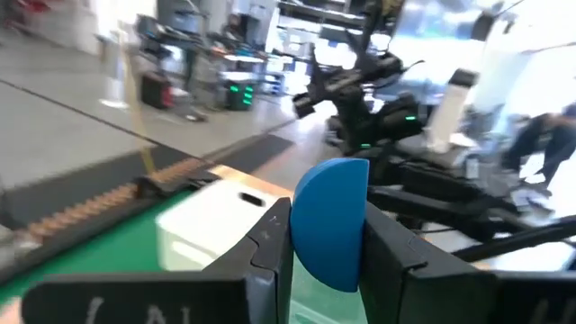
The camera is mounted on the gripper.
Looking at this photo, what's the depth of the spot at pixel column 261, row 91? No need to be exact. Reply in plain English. Close to 501 cm.
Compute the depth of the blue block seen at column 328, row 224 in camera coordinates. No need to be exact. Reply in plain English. Roughly 9 cm from the viewpoint.
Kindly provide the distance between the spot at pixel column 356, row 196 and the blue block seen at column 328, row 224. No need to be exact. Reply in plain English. The distance is about 1 cm.
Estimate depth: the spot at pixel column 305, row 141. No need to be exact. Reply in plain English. 403 cm or so.
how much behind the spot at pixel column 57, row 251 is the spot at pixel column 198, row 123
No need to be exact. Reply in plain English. 332 cm more distance.
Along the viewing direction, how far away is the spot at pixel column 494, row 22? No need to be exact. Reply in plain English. Approximately 388 cm.
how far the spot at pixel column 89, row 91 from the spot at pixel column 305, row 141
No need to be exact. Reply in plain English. Somewhere around 299 cm.
